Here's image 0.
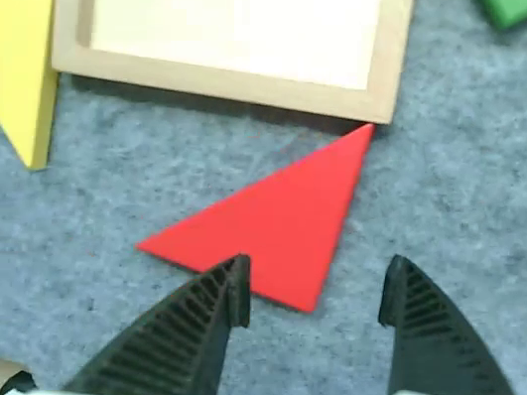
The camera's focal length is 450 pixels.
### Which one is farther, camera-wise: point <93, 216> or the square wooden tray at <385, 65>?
point <93, 216>

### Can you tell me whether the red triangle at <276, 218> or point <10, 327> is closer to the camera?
red triangle at <276, 218>

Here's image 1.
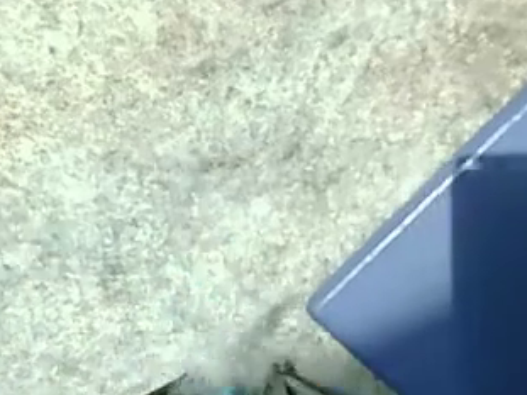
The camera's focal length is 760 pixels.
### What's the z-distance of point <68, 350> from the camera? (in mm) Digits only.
115

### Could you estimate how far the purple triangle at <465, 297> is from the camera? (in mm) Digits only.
108

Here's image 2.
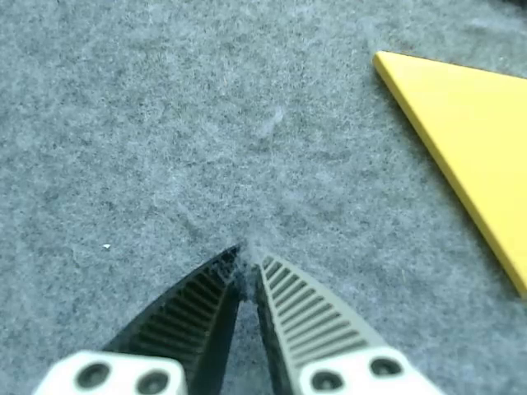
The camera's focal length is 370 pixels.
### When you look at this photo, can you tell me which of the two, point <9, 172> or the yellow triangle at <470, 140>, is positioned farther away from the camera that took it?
point <9, 172>

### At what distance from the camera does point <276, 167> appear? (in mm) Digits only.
139

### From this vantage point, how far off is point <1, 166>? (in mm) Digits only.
164

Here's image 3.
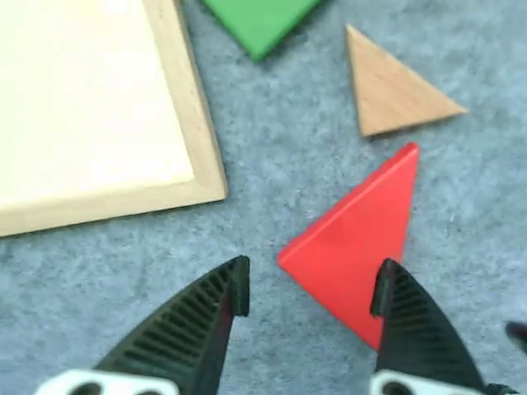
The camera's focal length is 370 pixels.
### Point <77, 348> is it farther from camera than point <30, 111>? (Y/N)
Y

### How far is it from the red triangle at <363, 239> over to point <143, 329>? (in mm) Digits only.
87

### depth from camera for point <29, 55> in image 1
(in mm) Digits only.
107

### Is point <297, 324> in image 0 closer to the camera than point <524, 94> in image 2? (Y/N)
N

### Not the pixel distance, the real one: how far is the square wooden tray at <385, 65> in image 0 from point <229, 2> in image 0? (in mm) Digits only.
58

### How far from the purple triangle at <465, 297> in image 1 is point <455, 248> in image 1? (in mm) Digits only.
7

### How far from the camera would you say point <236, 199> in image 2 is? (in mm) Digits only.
141

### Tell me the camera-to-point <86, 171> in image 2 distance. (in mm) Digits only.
156

